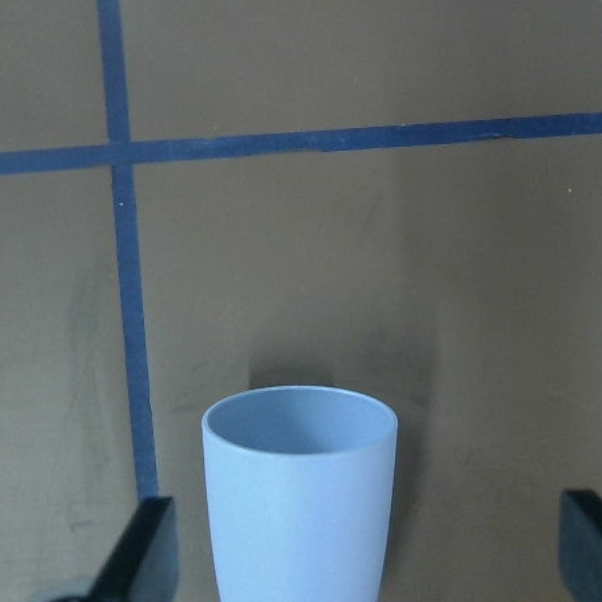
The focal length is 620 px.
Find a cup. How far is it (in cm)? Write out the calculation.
Pixel: (295, 542)
Edge pixels: (207, 493), (391, 493)
Size in the image = 391 - 207 = 184 px
Physical size: about 7.1 cm
Depth = focal length * physical size / size in the image = 620 * 7.1 / 184 = 23.9 cm
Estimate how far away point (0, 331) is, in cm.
28.4
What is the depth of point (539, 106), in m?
0.288
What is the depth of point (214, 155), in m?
0.284
